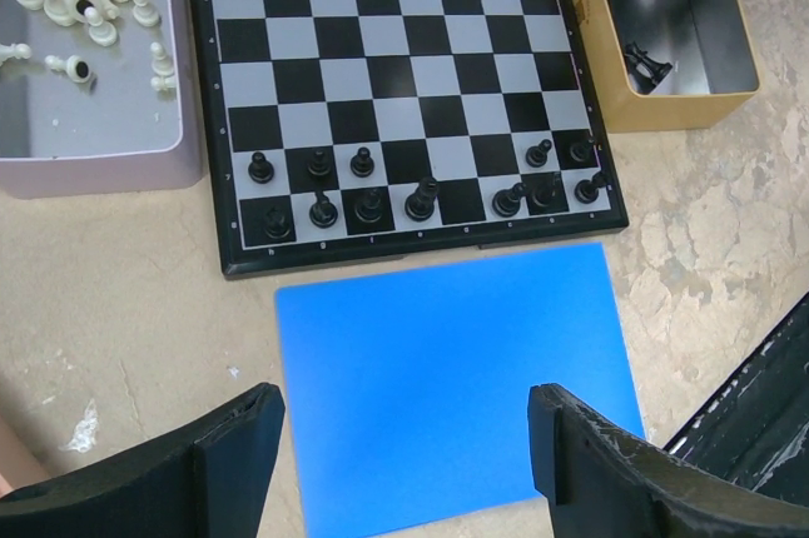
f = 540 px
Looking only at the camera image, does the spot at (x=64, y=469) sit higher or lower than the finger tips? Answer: Lower
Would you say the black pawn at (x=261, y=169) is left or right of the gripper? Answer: Left
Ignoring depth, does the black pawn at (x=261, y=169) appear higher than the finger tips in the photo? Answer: Yes
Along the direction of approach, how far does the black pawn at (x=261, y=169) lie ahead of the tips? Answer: 0.203 metres
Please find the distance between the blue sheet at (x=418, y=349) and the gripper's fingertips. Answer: 0.201 metres
